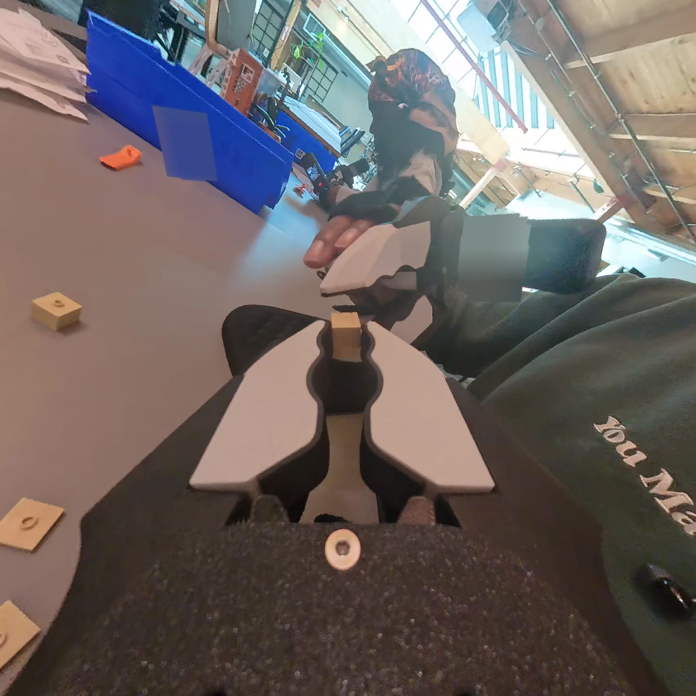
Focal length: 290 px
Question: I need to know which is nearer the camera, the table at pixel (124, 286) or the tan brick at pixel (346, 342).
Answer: The tan brick

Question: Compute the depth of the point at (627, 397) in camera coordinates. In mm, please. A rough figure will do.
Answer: ~220 millimeters

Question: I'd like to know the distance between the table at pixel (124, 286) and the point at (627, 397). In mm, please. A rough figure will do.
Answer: ~403 millimeters

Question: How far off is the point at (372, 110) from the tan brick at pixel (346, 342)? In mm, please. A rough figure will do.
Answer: ~1033 millimeters

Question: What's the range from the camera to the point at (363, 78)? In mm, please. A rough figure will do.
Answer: ~4654 millimeters

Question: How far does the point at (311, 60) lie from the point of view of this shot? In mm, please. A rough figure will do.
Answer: ~4665 millimeters

